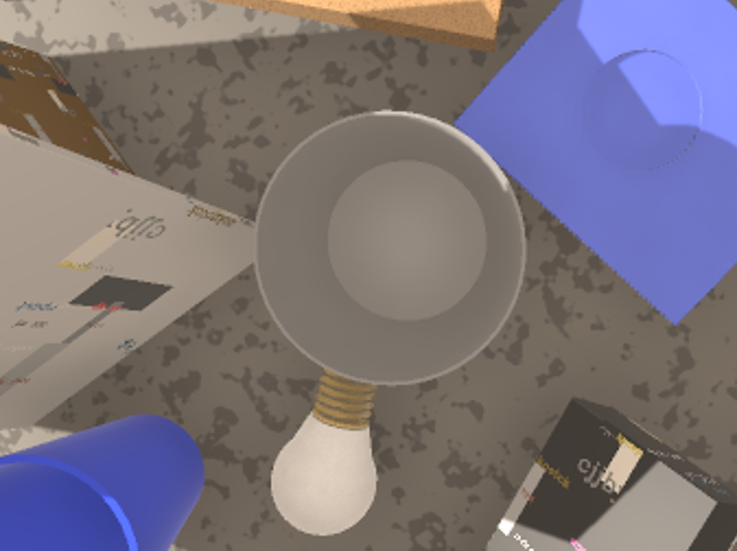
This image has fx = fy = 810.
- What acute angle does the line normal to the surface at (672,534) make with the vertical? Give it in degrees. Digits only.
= 44
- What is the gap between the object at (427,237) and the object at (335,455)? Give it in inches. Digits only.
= 0.4
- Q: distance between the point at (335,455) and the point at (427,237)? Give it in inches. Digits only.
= 4.1
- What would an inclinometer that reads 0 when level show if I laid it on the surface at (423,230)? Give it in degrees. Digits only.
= 0
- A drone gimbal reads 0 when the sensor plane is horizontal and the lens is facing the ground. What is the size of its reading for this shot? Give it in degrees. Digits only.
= 10
